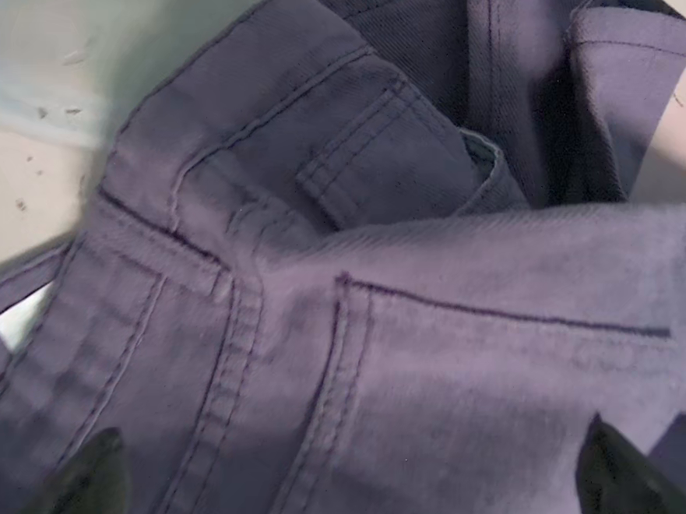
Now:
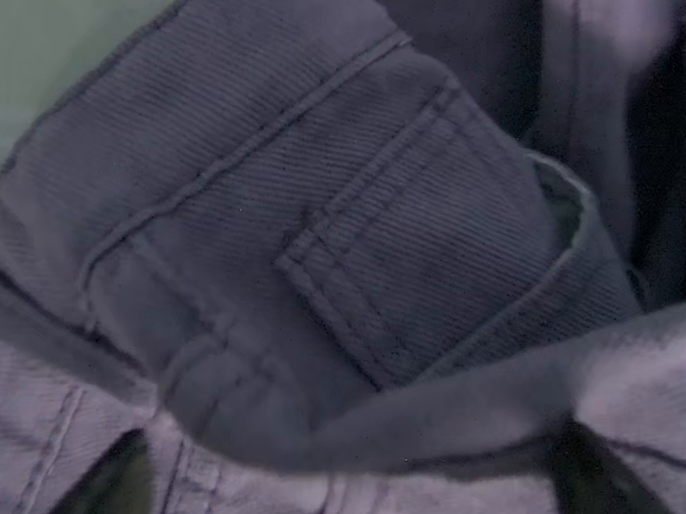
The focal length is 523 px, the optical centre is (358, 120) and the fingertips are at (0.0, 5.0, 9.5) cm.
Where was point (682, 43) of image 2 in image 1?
[567, 57]
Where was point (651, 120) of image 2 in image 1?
[556, 113]
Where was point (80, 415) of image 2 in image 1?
[160, 302]
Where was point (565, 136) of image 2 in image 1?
[488, 120]
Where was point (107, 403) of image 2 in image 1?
[179, 292]
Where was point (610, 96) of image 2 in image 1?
[516, 93]
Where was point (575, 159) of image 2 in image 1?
[495, 135]
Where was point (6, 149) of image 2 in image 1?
[118, 120]
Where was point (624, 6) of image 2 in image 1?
[522, 32]
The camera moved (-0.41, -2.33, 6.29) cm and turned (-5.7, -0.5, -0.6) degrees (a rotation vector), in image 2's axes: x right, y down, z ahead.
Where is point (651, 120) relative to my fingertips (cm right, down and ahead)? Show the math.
Match in image 1: (556, 113)
Lens distortion: small
Corrected for the turn = (556, 113) rotated by (5.7, 0.5, 0.6) degrees = (563, 63)
Disparity in x = 563 − 651 = -88 px
Pixels from centre = 563 − 358 = 205 px
Depth = (focal length × move right − pixels from centre × move ahead) ÷ disparity = (523 × (-0.41) − 205 × 6.29) ÷ (-88) = (-214.43 − 1289.45) ÷ (-88) = -1503.88 ÷ (-88) = 17.1 cm
Right of the camera = (x − centre x) × depth ÷ focal length = (651 − 358) × 17.1 ÷ 523 = 9.6 cm
Down from the camera = (y − centre y) × depth ÷ focal length = (120 − 120) × 17.1 ÷ 523 = 0.0 cm
From the fingertips = (right, down, depth) − fingertips = (9.6, 0.0, 17.1) − (0.0, 5.0, 9.5) = (9.6, -5.0, 7.6) cm
If I closed now, would that point be between the fingertips? no
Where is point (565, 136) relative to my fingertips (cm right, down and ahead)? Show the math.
Match in image 1: (488, 120)
Lens distortion: small
Corrected for the turn = (488, 120) rotated by (5.7, 0.5, 0.6) degrees = (494, 69)
Disparity in x = 494 − 565 = -71 px
Pixels from centre = 494 − 358 = 136 px
Depth = (focal length × move right − pixels from centre × move ahead) ÷ disparity = (523 × (-0.41) − 136 × 6.29) ÷ (-71) = (-214.43 − 855.44) ÷ (-71) = -1069.87 ÷ (-71) = 15.1 cm
Right of the camera = (x − centre x) × depth ÷ focal length = (565 − 358) × 15.1 ÷ 523 = 6.0 cm
Down from the camera = (y − centre y) × depth ÷ focal length = (136 − 120) × 15.1 ÷ 523 = 0.5 cm
From the fingertips = (right, down, depth) − fingertips = (6.0, 0.5, 15.1) − (0.0, 5.0, 9.5) = (6.0, -4.5, 5.6) cm
If I closed now, would that point be between the fingertips? no
